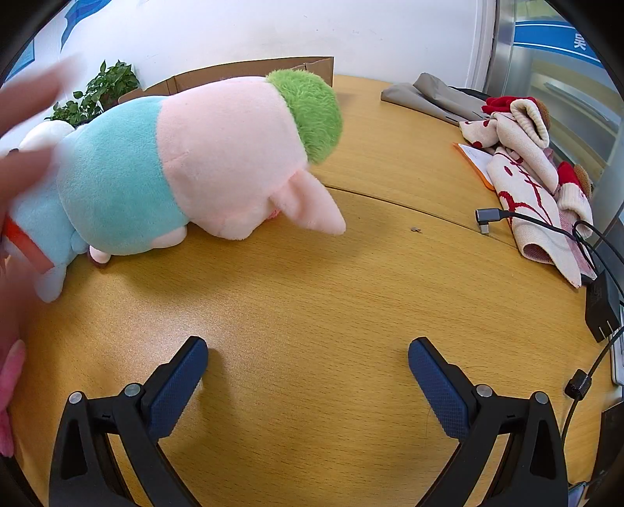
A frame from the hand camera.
How much distance separates the camera from point (484, 181)? Roughly is fine. Say it as you would aloud.
twenty-two centimetres
Can you tell how far point (238, 295) is from the camera? Roughly is fine. Say it as you would aloud.
fourteen centimetres
how far apart point (405, 407) and point (231, 138)
Roughly is fine. Say it as you would aloud.
fifteen centimetres
Depth estimate for point (405, 407), please. Roughly is fine. Say it as you would aloud.
ten centimetres
